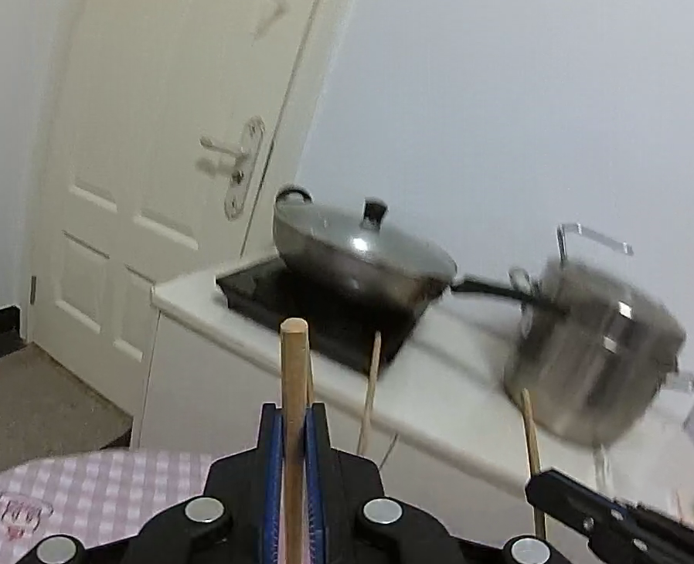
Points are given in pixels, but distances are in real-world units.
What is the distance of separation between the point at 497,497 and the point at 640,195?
2.192ft

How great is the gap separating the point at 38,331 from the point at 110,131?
2.731ft

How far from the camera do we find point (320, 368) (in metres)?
0.620

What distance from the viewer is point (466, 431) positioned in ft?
1.937

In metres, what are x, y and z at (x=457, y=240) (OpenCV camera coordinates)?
(0.230, -0.086, 0.975)

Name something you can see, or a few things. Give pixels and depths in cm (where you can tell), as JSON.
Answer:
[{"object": "closed door", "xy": [175, 132], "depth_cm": 114.3}, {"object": "wooden chopstick", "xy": [292, 487]}]

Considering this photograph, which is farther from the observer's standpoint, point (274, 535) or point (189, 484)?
point (189, 484)

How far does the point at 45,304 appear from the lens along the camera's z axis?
146.4 centimetres

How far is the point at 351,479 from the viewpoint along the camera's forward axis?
0.091m

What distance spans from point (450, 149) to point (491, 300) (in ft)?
1.068

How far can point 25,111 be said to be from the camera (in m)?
1.237

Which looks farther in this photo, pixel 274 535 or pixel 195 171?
pixel 195 171

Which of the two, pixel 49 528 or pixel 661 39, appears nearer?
pixel 49 528

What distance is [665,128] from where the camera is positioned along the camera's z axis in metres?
0.782

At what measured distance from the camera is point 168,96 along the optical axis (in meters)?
1.127

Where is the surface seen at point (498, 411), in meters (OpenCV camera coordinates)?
(0.229, 0.189, 0.672)

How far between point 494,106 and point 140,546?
0.979 meters

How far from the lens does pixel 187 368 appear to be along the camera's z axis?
64.9cm
